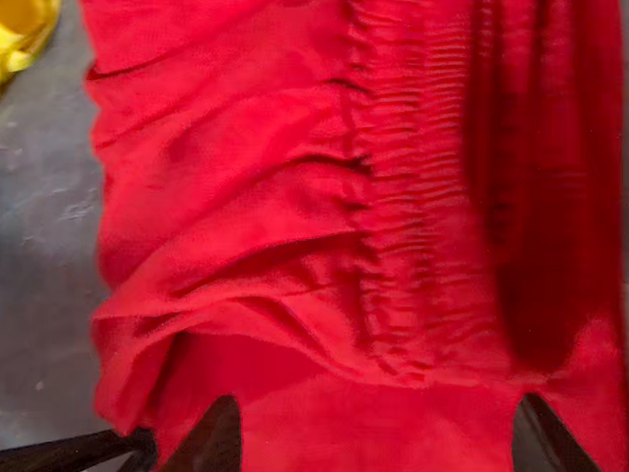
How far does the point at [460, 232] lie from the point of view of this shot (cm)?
Estimated at 14.2 centimetres.
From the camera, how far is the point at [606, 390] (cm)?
Depth: 14.6 centimetres.
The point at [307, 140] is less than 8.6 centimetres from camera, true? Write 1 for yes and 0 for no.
0
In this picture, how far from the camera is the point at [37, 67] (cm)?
Approximately 42.3 centimetres.
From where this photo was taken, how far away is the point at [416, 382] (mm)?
The depth is 154 millimetres.
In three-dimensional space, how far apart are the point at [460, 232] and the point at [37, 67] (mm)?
Looks like 415 millimetres.
